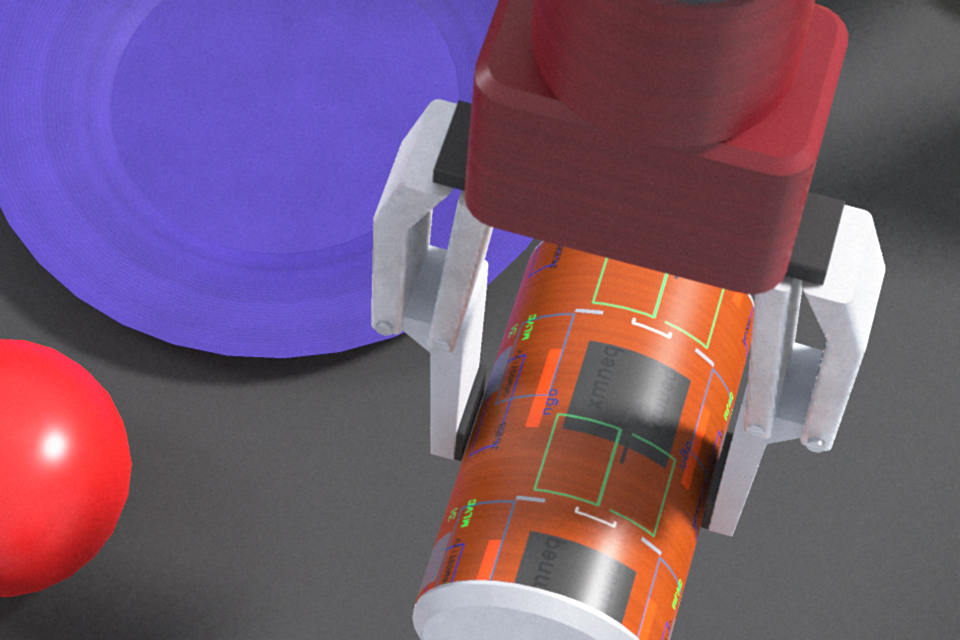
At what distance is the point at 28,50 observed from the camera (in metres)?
0.981

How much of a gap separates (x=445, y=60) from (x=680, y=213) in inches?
16.58

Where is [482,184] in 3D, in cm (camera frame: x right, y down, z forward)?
(0.1, -3.0, 59.3)

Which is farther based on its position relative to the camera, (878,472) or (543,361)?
(878,472)

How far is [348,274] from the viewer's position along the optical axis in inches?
37.23

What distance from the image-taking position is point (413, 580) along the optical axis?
2.971 ft

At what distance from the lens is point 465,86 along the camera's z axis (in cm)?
98.5

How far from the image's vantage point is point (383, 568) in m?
0.907

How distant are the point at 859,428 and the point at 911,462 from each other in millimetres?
21

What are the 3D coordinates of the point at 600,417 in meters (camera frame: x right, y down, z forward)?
(0.031, 0.025, 0.700)

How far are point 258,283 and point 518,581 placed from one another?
11.58 inches

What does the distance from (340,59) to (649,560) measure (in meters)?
0.353

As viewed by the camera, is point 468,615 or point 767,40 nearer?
point 767,40

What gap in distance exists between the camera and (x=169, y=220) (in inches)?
37.84

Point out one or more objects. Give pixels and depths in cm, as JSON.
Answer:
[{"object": "can", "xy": [588, 456], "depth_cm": 69.3}]

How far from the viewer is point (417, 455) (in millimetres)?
926

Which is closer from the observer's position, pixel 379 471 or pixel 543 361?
pixel 543 361

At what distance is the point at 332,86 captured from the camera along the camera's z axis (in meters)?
0.986
